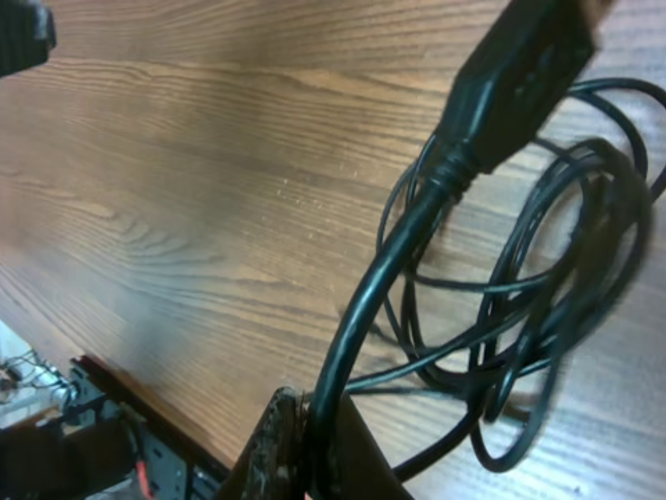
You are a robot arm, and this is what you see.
The distance from the camera to point (576,254) is 240 mm.
The camera's distance to point (143,29) comes out to 441 mm.
The distance from the camera to point (350,292) is 331 mm.
The camera is separated from point (283,343) by 375 mm.
Measured in 3D, the distance from point (283,343) to point (350,292) is 84 mm.
The estimated depth of point (534,159) from the camera is 251 mm.
